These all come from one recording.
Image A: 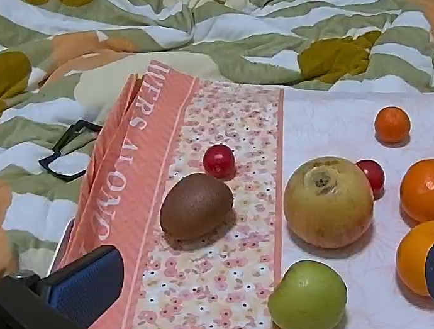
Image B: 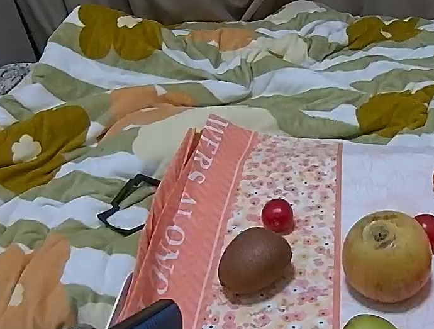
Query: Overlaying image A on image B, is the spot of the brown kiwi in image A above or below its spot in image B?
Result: Above.
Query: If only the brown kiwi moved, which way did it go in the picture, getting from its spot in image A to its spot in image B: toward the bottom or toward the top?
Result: Toward the bottom.
